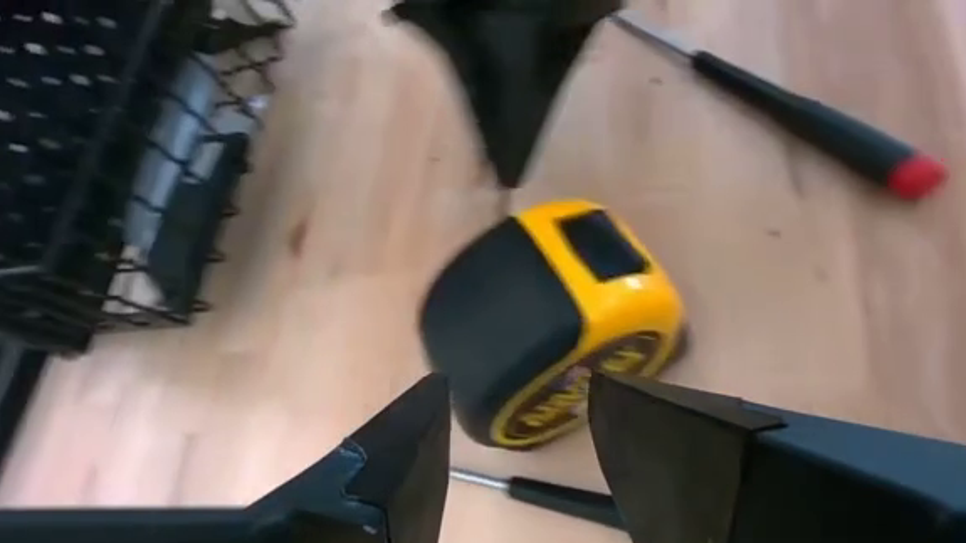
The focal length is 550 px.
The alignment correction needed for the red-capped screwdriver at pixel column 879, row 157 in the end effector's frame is 128 mm to the right and 41 mm up.
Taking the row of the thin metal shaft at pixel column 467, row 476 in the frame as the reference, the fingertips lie above it.
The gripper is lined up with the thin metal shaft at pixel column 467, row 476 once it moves 13 mm to the left and 82 mm down.
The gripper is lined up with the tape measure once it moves 11 mm to the right and 6 mm up.
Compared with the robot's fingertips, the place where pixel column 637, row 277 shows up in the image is higher.
